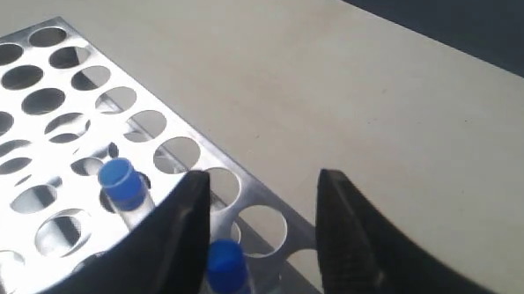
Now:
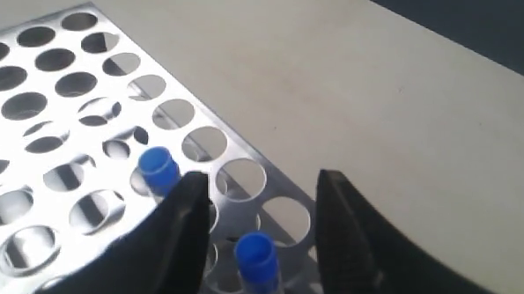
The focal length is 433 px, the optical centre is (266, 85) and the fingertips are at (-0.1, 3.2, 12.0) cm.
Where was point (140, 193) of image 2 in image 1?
[108, 209]
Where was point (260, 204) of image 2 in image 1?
[236, 213]
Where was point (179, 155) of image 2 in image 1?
[150, 167]
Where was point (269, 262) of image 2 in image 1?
[240, 272]
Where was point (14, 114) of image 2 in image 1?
out of view
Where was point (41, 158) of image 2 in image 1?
[6, 179]
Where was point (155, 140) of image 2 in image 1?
[124, 153]
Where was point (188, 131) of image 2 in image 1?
[160, 142]
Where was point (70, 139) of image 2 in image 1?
[36, 157]
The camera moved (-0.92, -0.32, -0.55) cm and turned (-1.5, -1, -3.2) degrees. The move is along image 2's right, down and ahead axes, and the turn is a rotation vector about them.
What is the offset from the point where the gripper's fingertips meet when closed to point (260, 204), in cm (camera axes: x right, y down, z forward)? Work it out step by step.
Same point in image 1: (236, 213)
Lens distortion: small
Corrected for the turn = (236, 213) rotated by (1.5, 1, 3.2) degrees = (237, 199)
Disparity in x = 237 − 260 = -23 px
Pixels from centre = 237 − 266 = -29 px
Depth = (focal length × move right − pixels from centre × move ahead) / disparity = (433 × (-0.92) − (-29) × (-0.55)) / (-23) = (-398.36 − 15.95) / (-23) = -414.31 / (-23) = 18.0 cm
Right of the camera = (x − centre x) × depth / focal length = (260 − 266) × 18.0 / 433 = -0.2 cm
Down from the camera = (y − centre y) × depth / focal length = (204 − 85) × 18.0 / 433 = 4.9 cm
Offset = (right, down, depth) − fingertips = (-0.2, 4.9, 18.0) − (-0.1, 3.2, 12.0) = (-0.1, 1.7, 6.0) cm
Between the fingers? no
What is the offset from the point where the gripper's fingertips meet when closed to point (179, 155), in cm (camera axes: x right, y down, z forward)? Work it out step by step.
Same point in image 1: (150, 167)
Lens distortion: small
Corrected for the turn = (150, 167) rotated by (1.5, 1, 3.2) degrees = (155, 149)
Disparity in x = 155 − 179 = -24 px
Pixels from centre = 155 − 266 = -111 px
Depth = (focal length × move right − pixels from centre × move ahead) / disparity = (433 × (-0.92) − (-111) × (-0.55)) / (-24) = (-398.36 − 61.05) / (-24) = -459.41 / (-24) = 19.1 cm
Right of the camera = (x − centre x) × depth / focal length = (179 − 266) × 19.1 / 433 = -3.8 cm
Down from the camera = (y − centre y) × depth / focal length = (155 − 85) × 19.1 / 433 = 3.1 cm
Offset = (right, down, depth) − fingertips = (-3.8, 3.1, 19.1) − (-0.1, 3.2, 12.0) = (-3.7, -0.1, 7.1) cm
Between the fingers? no
